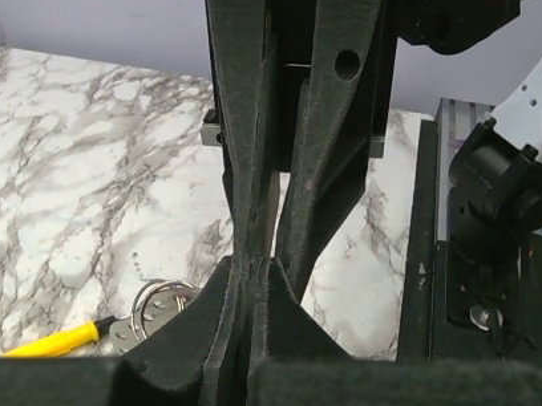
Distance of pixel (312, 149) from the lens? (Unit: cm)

16.2

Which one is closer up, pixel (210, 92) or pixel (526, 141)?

pixel (526, 141)

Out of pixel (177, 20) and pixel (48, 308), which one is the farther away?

pixel (177, 20)

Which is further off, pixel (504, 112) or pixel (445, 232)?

pixel (445, 232)

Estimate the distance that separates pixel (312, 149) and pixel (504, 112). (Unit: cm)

35.3

